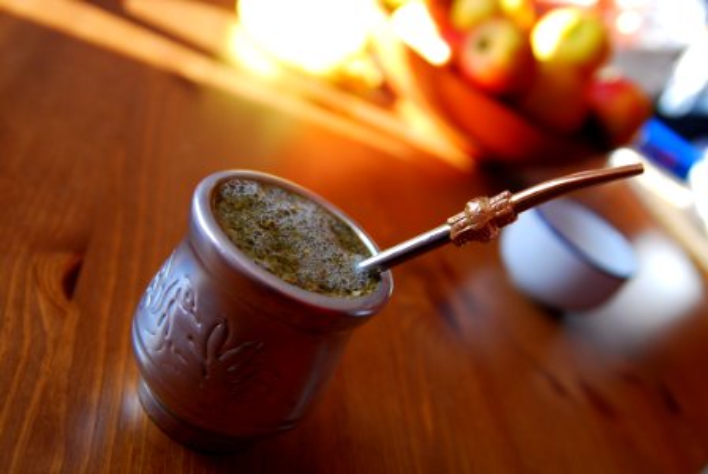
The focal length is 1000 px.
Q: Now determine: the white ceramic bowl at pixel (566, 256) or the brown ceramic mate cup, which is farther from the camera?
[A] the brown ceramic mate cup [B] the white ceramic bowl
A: B
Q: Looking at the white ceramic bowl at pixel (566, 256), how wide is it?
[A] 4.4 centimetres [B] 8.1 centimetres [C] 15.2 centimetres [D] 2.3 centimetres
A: B
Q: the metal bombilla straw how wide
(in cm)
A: 1.5 centimetres
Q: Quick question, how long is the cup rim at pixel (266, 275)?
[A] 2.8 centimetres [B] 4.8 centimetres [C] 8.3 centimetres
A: C
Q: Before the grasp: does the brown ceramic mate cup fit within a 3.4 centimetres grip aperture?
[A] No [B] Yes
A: A
